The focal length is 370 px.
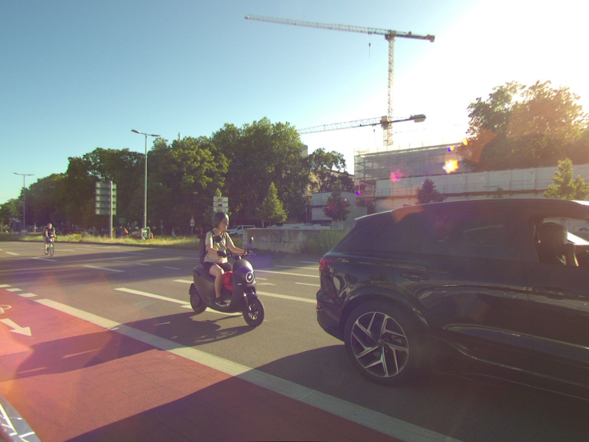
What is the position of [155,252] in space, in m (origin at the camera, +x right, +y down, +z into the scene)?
(-7.80, 1.72, 20.38)

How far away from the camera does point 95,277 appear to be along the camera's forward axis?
10698 millimetres

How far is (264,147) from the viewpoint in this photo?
260 feet

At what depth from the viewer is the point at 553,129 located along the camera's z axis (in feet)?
154

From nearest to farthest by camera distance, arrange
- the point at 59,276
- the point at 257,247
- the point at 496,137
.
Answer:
the point at 59,276, the point at 257,247, the point at 496,137

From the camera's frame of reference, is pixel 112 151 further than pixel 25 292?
Yes

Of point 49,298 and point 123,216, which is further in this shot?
point 123,216

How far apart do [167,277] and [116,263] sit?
224 inches

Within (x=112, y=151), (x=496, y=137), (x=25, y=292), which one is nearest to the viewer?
(x=25, y=292)

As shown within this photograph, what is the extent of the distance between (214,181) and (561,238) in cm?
6469

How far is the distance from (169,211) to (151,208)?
4.43 m

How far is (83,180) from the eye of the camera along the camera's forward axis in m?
78.5

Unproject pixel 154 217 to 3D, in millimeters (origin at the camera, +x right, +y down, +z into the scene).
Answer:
(-22686, -496, 58829)

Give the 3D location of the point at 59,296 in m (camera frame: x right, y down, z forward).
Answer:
(-5.11, 1.59, 7.90)

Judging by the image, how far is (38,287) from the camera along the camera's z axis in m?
8.98

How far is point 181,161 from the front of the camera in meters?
61.4

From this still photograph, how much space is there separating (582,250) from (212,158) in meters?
64.7

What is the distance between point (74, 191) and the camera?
78.1m

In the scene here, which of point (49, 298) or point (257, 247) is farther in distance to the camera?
point (257, 247)

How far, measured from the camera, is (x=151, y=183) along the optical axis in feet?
221

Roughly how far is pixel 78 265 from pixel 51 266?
91 centimetres

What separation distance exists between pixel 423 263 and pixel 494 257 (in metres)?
0.55

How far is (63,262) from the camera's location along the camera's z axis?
15542 mm
